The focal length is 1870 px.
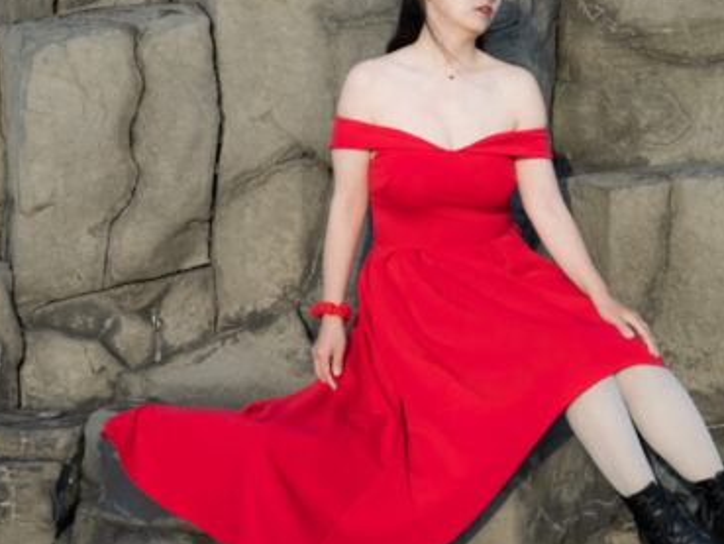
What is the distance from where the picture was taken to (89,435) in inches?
187

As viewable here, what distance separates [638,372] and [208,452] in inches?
40.3

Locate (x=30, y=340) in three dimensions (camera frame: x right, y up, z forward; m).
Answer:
(-0.89, -0.18, 5.13)

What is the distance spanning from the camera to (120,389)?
5113 millimetres

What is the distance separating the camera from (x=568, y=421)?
4450 mm

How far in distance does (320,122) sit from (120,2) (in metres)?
0.79

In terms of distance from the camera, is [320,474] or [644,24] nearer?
[320,474]

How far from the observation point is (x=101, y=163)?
504cm

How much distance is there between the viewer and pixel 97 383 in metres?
5.17

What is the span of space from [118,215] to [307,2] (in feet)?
2.52

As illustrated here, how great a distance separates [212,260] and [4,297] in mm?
598

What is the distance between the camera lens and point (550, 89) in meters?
5.53

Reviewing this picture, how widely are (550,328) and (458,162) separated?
0.46 m

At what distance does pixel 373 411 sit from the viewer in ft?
14.4

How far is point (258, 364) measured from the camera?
5.14 m

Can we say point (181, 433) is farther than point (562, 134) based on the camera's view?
No

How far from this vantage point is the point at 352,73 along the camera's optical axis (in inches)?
177

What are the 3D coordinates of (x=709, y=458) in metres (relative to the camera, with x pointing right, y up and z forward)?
(0.80, -0.43, 4.30)

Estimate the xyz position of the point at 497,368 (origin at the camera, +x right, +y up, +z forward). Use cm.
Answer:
(31, -22, 427)

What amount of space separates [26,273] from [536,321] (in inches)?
59.7

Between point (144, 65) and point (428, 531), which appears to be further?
point (144, 65)
